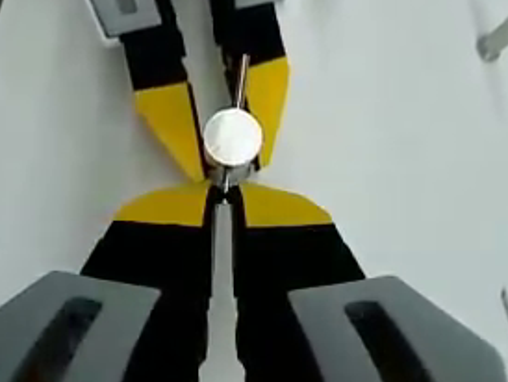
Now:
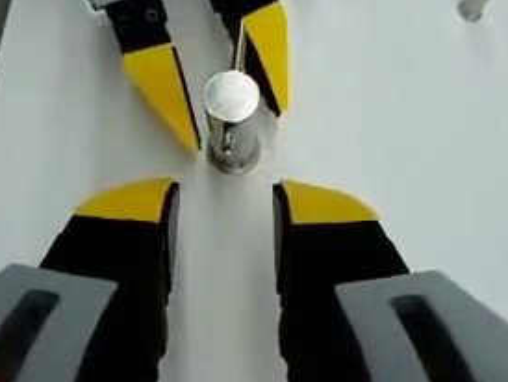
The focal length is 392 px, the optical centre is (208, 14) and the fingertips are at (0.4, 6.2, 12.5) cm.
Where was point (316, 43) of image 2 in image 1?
[329, 57]
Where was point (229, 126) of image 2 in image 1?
[228, 168]
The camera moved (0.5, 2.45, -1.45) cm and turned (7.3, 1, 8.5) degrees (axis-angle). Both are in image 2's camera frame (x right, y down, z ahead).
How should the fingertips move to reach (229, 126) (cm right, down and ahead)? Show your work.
Match in image 1: (228, 168)
Lens distortion: small
With the camera's turn undone = (228, 168) rotated by (-7.3, -1, -8.5) degrees = (250, 224)
Shift in y = 224 - 126 = 98 px
Pixels from centre = 224 - 14 = 210 px
Depth = (focal length × move down - pixels from centre × move ahead) / shift = (392 × 2.45 - 210 × (-1.45)) / 98 = (960.4 - (-304.5)) / 98 = 1264.9 / 98 = 12.9 cm
Right of the camera = (x - centre x) × depth / focal length = (229 - 208) × 12.9 / 392 = 0.7 cm
Down from the camera = (y - centre y) × depth / focal length = (126 - 14) × 12.9 / 392 = 3.7 cm
Offset = (right, down, depth) - fingertips = (0.7, 3.7, 12.9) - (0.4, 6.2, 12.5) = (0.3, -2.5, 0.4) cm
Would the fingertips close on that exact spot? no
